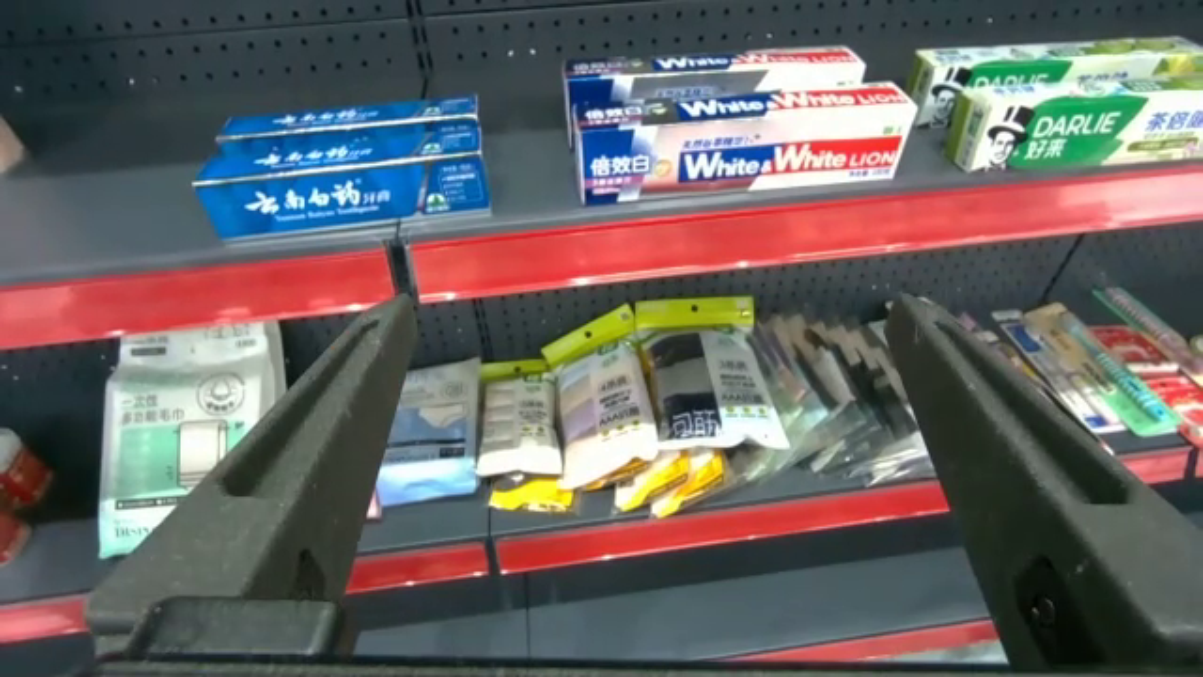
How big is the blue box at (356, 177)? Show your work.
Physical span: about 17.7 cm
Opposite edges: (198, 192), (483, 165)
Span in pixels = sqrt((483 - 198)^2 + (192 - 165)^2) = 286 px
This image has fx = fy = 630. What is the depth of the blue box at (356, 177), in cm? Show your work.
Distance from the camera = focal length * physical span / span in pixels = 630 * 17.7 / 286 = 39.0 cm
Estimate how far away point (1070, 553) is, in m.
0.075
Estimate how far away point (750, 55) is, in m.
0.465
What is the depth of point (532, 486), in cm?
72.6
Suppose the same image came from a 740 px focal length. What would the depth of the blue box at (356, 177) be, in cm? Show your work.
Distance from the camera = focal length * physical span / span in pixels = 740 * 17.7 / 286 = 45.8 cm
